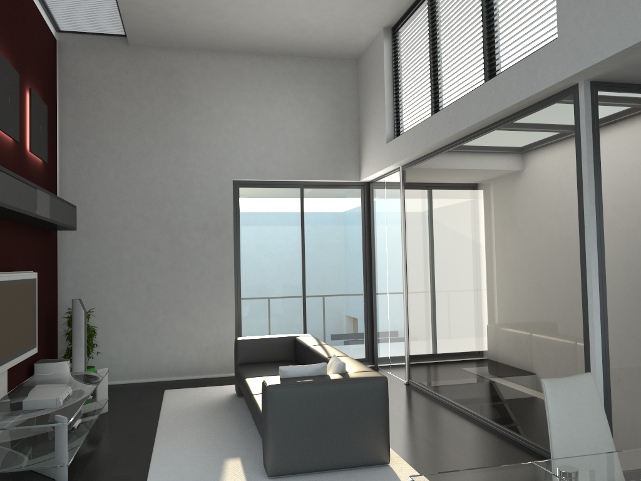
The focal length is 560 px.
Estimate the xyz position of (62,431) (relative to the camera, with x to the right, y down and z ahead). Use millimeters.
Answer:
(-1825, 1355, 3933)

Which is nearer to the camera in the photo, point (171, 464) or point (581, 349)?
point (581, 349)

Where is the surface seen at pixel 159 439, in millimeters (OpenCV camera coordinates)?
(-1400, 1733, 4840)

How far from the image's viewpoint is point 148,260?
7.40 metres

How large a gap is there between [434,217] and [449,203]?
0.40 metres

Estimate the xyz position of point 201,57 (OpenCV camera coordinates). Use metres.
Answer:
(-1.65, -2.53, 7.68)

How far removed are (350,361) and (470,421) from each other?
140cm

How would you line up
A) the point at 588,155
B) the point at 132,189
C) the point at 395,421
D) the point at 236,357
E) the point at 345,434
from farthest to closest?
1. the point at 132,189
2. the point at 236,357
3. the point at 395,421
4. the point at 345,434
5. the point at 588,155

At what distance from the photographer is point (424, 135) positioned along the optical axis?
590 cm

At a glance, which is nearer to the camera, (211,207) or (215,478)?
(215,478)

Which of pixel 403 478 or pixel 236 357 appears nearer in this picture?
pixel 403 478

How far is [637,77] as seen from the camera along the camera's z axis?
371 cm

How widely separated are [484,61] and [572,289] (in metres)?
2.20

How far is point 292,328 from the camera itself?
7.91 metres

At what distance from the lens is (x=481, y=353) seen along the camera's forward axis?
5.11 meters

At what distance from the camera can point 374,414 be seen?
4.04m

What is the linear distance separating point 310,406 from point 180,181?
4497 mm

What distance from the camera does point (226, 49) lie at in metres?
7.71

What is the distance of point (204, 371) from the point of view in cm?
750

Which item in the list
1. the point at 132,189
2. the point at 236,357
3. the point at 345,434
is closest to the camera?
the point at 345,434

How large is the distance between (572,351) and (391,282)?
3.59 m

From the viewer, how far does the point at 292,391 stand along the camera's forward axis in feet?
12.9

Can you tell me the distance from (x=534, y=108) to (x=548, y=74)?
42 centimetres
